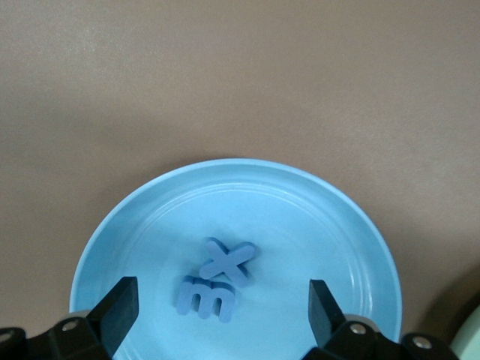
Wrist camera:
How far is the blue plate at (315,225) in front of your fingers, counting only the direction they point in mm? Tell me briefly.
Looks like 23 mm.
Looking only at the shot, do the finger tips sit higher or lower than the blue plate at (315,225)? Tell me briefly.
The finger tips are lower in the shot.
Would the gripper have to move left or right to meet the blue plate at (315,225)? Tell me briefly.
Right for the blue plate at (315,225).
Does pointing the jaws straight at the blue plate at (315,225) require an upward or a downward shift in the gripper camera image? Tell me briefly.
Direction: up.
